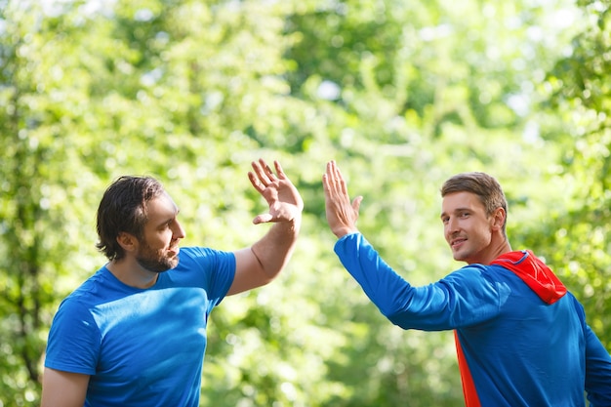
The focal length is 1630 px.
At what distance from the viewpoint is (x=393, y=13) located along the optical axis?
33.7 meters

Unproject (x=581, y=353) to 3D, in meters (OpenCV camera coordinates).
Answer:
(0.94, 0.51, 5.57)

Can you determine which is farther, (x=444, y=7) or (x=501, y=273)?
(x=444, y=7)

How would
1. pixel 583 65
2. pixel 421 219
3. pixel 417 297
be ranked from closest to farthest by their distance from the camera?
1. pixel 417 297
2. pixel 583 65
3. pixel 421 219

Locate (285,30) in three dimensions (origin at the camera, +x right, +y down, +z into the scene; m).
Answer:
(-0.41, -3.52, 33.28)

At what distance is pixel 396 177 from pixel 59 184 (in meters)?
11.2

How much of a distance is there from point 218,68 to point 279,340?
3950 mm

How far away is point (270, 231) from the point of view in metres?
6.43

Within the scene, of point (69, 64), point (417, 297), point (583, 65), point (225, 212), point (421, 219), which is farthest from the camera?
point (421, 219)

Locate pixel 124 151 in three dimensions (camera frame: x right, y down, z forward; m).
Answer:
(-1.85, -0.53, 16.67)

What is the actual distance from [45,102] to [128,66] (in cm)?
689

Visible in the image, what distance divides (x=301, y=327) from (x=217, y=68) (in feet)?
12.8

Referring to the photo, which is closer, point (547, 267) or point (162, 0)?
point (547, 267)

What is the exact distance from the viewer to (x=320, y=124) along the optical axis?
81.7 feet

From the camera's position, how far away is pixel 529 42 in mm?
33937

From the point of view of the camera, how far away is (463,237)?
219 inches

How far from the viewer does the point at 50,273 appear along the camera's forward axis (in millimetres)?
15242

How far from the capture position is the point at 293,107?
23.1 m

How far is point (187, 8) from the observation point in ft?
70.2

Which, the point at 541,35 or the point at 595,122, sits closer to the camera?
the point at 595,122

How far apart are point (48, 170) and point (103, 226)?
9483 millimetres

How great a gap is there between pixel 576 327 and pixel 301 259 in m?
15.0

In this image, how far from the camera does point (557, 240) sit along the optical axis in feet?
37.3
